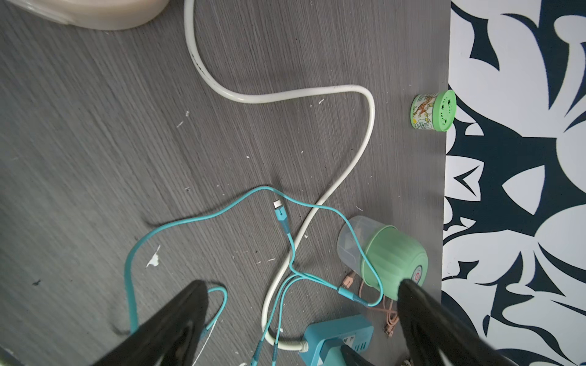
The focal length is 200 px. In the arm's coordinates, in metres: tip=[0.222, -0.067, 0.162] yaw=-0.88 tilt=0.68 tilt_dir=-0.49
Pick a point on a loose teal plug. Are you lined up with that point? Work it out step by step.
Loose teal plug: at (278, 206)
Where the gripper would land if lowered vertically: (213, 202)
Gap right in the image ≈ 0.055 m
Gap up in the image ≈ -0.005 m
Image right, in the arm's axes = (cos(yaw), sin(yaw)) = (cos(-0.88), sin(-0.88)) = (0.637, -0.771)
Image up, in the arm's axes = (-sin(yaw), cos(yaw)) = (0.771, 0.637)
Move = gap right · image right + gap up · image up = 0.055 · (0.637, -0.771) + (-0.005) · (0.771, 0.637) = (0.031, -0.046) m
Goal = tip + move = (0.222, -0.067) + (0.031, -0.046) = (0.253, -0.113) m
Length of the move = √(0.031² + (-0.046)²) = 0.055 m
Lined up (within 0.02 m)? 0.055 ≥ 0.02, so no
